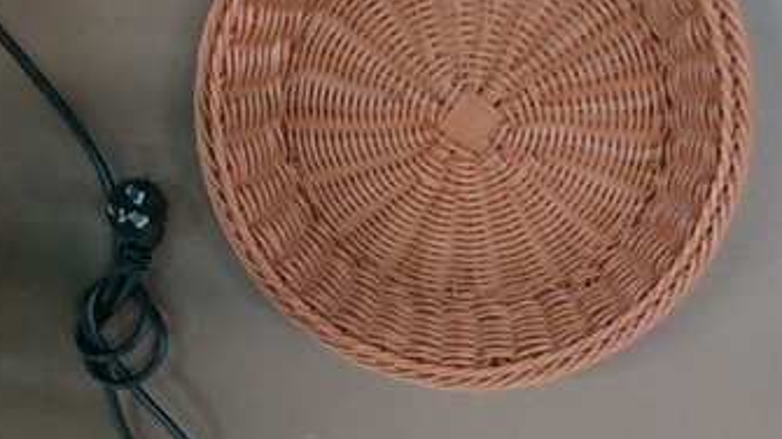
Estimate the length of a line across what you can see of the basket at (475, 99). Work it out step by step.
Actual size ≈ 28.8 cm
Edges: (197, 106), (750, 106)
Apparent size = 750 − 197 = 553 px
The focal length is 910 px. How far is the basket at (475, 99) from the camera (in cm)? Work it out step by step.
Depth = focal length × actual size / apparent size = 910 × 28.8 / 553 = 47.4 cm
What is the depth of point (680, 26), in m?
0.462
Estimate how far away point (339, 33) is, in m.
0.503
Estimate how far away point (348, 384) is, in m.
0.596
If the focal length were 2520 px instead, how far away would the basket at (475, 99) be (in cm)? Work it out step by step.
Depth = focal length × actual size / apparent size = 2520 × 28.8 / 553 = 131.2 cm
